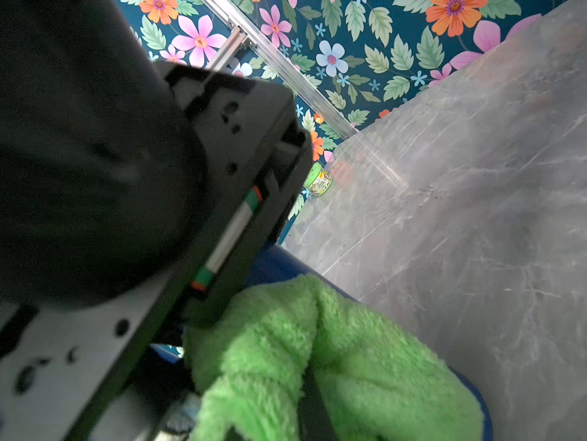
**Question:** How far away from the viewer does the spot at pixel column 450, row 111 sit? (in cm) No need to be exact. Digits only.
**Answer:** 39

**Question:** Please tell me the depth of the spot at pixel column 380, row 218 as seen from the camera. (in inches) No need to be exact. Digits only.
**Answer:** 15

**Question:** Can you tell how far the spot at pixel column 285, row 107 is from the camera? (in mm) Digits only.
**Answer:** 74

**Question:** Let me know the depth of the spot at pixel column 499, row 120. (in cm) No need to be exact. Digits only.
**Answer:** 29

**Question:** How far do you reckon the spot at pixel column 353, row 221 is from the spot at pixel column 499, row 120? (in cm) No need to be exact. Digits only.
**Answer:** 23

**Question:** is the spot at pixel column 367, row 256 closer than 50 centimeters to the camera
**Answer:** Yes

